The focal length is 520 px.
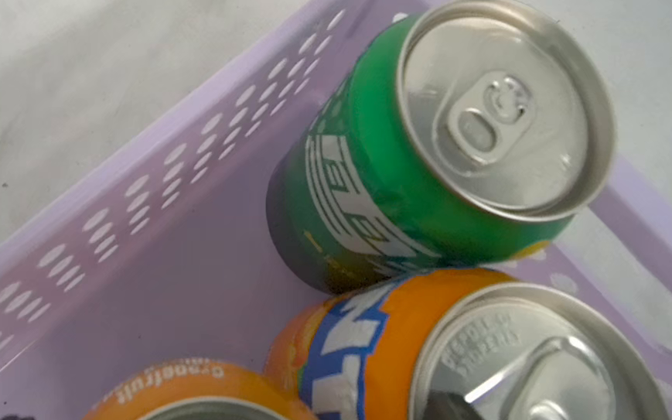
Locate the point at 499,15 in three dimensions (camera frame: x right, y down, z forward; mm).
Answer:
(37, -44, 135)

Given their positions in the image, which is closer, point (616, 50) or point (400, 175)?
point (400, 175)

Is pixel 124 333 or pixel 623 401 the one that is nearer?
pixel 623 401

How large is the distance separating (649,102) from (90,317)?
0.937 ft

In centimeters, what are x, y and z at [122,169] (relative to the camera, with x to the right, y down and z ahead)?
(-5.4, -0.9, 12.4)

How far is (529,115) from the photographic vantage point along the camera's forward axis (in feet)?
0.432

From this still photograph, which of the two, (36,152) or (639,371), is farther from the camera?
(36,152)

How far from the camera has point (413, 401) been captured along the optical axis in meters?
0.107

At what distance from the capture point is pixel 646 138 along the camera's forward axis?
300 millimetres

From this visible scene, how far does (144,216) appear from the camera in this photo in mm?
175

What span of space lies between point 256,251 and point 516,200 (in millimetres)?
110

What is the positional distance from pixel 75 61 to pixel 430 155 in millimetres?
156

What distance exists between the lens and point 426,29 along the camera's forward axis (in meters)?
0.129

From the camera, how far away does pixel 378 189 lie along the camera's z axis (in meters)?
0.129

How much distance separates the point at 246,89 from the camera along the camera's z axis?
0.150 meters

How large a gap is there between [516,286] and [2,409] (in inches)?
6.49

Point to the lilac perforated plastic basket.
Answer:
[73,282]

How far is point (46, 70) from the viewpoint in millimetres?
192
